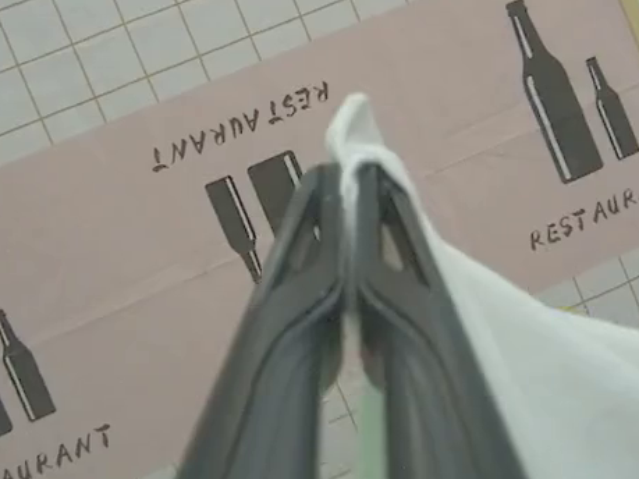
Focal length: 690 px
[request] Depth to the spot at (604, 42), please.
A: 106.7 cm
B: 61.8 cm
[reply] B: 61.8 cm
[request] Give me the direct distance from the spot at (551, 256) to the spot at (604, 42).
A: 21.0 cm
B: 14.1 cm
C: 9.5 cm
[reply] A: 21.0 cm
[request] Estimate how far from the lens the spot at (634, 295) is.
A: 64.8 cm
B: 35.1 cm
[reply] A: 64.8 cm
